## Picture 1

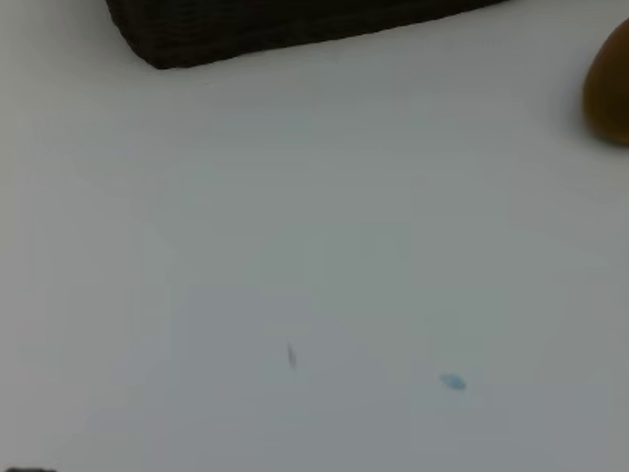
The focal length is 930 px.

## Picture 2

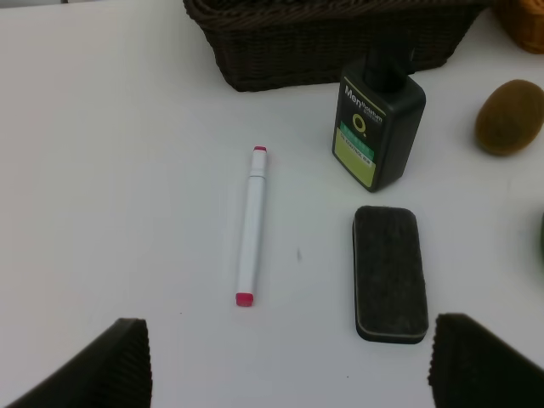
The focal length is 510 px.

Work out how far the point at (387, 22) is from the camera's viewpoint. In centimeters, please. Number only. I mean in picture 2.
47.1

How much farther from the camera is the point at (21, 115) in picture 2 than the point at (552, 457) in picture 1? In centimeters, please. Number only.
11.4

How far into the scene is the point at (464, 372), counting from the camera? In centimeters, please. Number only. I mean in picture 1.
40.8

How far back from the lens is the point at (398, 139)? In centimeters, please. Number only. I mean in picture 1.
49.8

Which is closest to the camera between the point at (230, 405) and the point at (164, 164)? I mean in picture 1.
point at (230, 405)

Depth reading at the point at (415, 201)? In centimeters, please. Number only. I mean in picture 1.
47.0

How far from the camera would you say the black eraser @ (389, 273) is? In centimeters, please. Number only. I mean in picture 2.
38.3

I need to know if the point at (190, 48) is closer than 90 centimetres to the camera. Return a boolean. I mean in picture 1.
true

